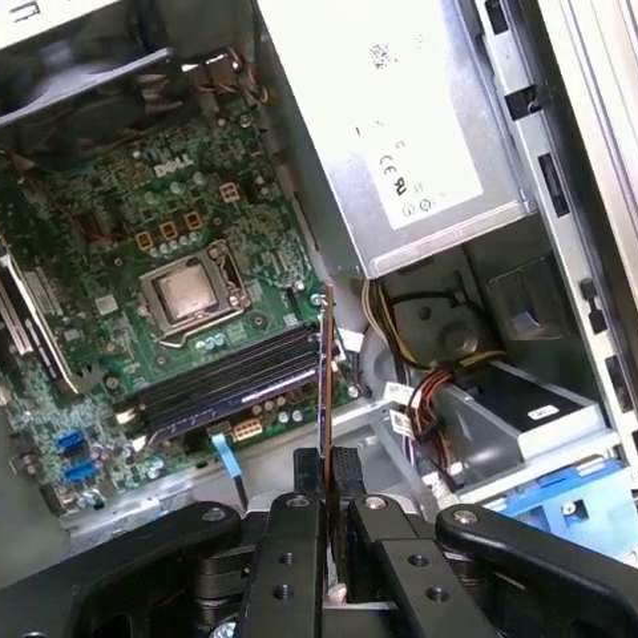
Give me the direct distance from the processor socket at (x=196, y=291) to the motherboard at (x=133, y=291). (Unit: centimetres) Round it.
The distance separating the processor socket at (x=196, y=291) and the motherboard at (x=133, y=291) is roughly 4 cm.

Let me know the depth of the motherboard. (Unit: centimetres) Round it.
The depth at the motherboard is 37 cm.

Give me the range from the camera to the processor socket. (Unit: centimetres) Round it.
From the viewpoint of this photo, the processor socket is 37 cm away.

Width of the processor socket please. (Unit: centimetres) Round it.
To grasp the processor socket, the gripper must open about 7 cm.

